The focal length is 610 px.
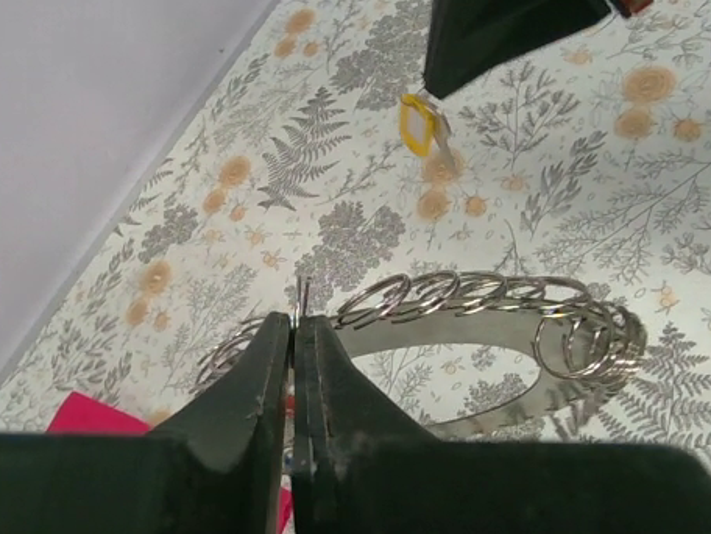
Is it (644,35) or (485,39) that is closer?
(485,39)

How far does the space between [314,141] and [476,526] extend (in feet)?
2.067

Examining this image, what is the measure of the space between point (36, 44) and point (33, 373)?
0.358m

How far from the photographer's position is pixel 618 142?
515 mm

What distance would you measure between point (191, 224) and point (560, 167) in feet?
1.255

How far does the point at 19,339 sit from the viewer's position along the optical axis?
69.4cm

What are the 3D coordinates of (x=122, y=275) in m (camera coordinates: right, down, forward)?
(-0.265, 0.010, 0.669)

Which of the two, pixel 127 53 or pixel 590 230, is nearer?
pixel 590 230

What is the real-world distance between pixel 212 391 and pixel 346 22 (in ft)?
2.227

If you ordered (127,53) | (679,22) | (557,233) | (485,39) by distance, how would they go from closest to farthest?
(485,39)
(557,233)
(679,22)
(127,53)

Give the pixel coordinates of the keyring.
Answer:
[488,295]

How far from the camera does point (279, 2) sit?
76.7 centimetres

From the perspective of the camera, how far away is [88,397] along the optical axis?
613mm

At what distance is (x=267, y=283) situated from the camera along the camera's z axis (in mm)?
588

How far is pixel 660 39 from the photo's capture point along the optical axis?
540mm

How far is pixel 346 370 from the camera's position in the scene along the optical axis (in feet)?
0.345

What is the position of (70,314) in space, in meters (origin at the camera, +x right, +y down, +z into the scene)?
(-0.328, 0.055, 0.675)

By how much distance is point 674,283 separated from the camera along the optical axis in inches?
17.90
